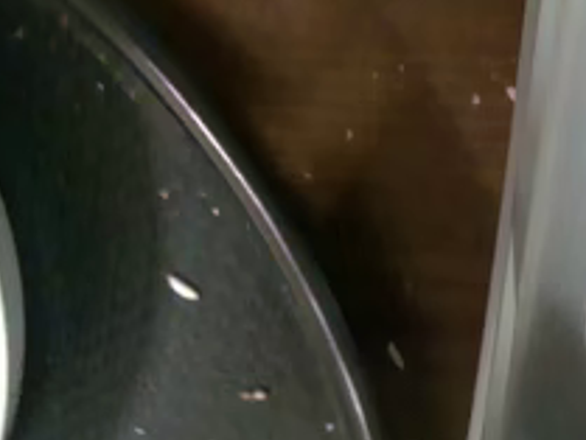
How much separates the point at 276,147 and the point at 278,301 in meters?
0.03

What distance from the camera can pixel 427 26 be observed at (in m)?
0.18

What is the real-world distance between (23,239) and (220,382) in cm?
5.2

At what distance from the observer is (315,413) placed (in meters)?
0.20

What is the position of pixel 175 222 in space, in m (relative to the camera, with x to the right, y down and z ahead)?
(-0.023, 0.000, 0.200)

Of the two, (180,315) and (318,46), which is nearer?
(318,46)

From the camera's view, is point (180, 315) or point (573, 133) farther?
point (180, 315)

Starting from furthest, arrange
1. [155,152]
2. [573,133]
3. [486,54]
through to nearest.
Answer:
1. [155,152]
2. [486,54]
3. [573,133]

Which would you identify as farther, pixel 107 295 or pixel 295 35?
pixel 107 295

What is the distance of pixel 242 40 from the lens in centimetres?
18.9

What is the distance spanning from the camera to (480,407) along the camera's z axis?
0.612 feet

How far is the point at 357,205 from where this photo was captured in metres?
0.19

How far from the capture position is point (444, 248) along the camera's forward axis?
0.617 feet

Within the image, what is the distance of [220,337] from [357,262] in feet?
0.11

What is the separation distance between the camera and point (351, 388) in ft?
0.60

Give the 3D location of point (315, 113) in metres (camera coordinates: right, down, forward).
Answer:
(0.005, -0.022, 0.188)

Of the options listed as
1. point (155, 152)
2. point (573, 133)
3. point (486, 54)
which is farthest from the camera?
point (155, 152)

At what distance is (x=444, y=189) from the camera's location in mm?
185

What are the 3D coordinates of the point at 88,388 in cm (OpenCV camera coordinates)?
(-4.3, 3.7, 21.9)

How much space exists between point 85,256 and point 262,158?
44mm

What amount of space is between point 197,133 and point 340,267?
0.04 metres

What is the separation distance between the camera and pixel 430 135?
182mm

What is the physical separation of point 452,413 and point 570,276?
118 mm
